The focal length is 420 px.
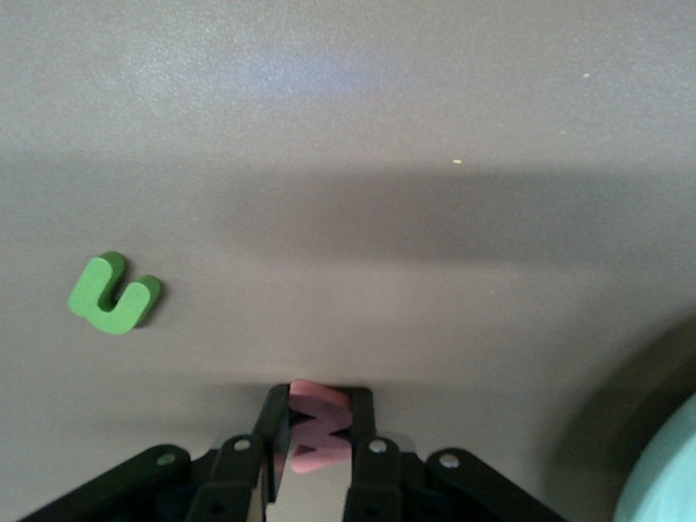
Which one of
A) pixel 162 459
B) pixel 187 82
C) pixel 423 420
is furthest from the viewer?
pixel 423 420

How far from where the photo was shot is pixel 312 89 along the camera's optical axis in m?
0.128

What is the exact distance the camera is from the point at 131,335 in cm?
15.5

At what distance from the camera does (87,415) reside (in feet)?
0.543

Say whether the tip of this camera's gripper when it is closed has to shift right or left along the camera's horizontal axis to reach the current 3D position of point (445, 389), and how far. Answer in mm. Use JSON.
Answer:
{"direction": "right", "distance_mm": 46}

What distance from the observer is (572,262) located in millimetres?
140

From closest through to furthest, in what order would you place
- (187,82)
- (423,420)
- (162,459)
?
1. (162,459)
2. (187,82)
3. (423,420)

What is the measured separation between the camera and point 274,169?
13.6 centimetres

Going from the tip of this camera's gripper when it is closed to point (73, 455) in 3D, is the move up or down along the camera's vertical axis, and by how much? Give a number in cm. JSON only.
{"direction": "down", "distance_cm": 1.9}

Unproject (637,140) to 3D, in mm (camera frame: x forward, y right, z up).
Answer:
(129, 89, 38)

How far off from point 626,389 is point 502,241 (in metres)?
0.074

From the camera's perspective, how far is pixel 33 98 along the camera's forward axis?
132 millimetres

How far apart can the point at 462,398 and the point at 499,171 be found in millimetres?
83

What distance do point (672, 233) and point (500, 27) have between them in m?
0.086

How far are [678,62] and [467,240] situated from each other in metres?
0.079

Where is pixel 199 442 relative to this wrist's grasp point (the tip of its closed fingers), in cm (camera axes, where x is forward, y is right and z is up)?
(0.3, -5.0, -1.2)

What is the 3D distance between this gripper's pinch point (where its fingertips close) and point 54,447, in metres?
0.111

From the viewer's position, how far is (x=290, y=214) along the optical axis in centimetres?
14.0

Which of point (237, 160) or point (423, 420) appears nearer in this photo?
point (237, 160)

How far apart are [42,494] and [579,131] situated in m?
0.249

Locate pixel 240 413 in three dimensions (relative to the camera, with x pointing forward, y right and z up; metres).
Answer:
(0.162, -0.043, -0.059)

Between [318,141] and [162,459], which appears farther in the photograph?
[318,141]

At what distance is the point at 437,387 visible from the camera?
6.13 inches

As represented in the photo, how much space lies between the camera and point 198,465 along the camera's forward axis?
0.116 meters

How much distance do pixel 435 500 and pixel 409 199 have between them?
0.086 metres

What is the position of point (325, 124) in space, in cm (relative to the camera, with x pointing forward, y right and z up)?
(13.1, -0.8, 4.3)

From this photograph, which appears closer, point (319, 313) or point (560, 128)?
point (560, 128)
